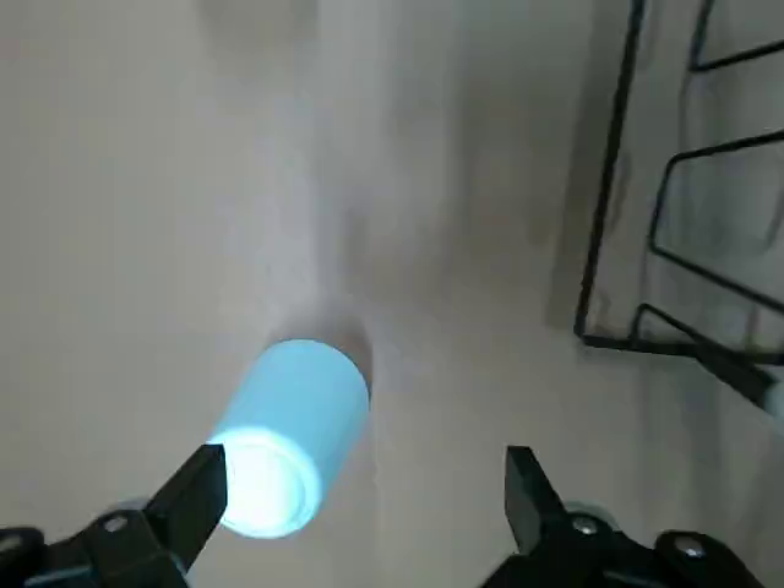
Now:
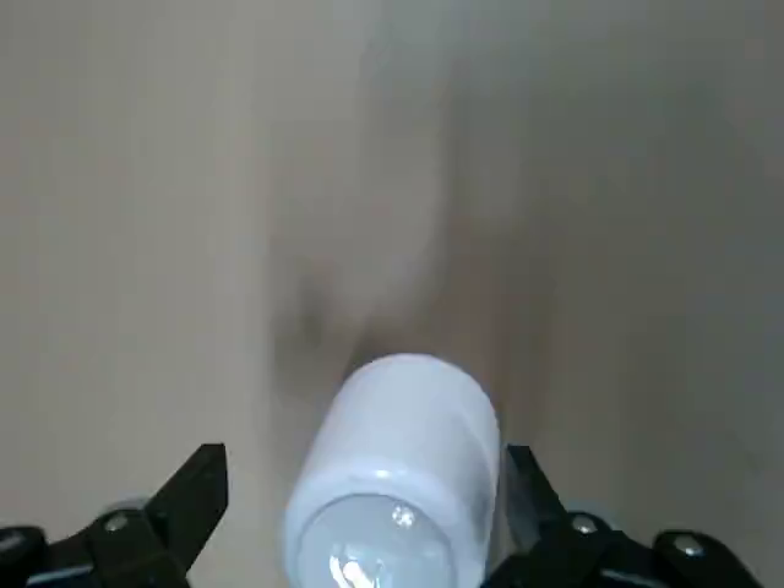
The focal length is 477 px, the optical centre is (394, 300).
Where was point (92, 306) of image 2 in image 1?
out of view
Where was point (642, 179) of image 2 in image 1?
out of view
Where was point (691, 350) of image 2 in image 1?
out of view
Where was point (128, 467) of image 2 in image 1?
out of view
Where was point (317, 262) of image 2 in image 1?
out of view
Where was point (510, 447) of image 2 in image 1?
on the gripper
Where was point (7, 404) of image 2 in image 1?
out of view
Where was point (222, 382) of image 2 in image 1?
out of view
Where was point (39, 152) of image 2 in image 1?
out of view
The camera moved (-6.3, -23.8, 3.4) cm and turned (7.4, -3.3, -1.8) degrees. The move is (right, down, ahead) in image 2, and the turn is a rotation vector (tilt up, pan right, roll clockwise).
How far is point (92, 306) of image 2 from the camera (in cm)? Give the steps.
Match in image 1: out of view, so can't triangulate
Estimated depth: about 21.5 cm
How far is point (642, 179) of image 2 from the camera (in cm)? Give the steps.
Match in image 1: out of view, so can't triangulate
Estimated depth: about 17.5 cm
